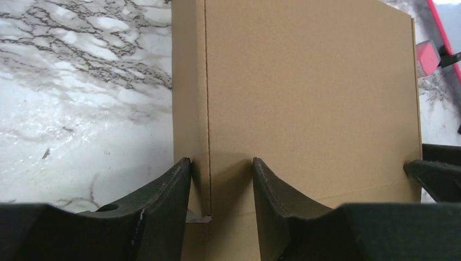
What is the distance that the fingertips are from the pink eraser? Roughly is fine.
The fingertips are 0.41 m from the pink eraser.
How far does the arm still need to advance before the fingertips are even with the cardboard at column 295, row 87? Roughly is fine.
The cardboard is 0.06 m ahead.
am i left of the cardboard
Yes.
